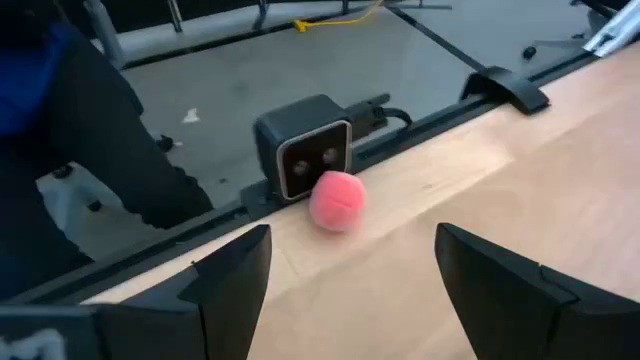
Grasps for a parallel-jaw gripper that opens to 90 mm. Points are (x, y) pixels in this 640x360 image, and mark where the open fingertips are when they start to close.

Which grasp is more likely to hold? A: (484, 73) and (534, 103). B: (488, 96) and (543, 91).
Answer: B

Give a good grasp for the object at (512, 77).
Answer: [[486, 100], [533, 78]]

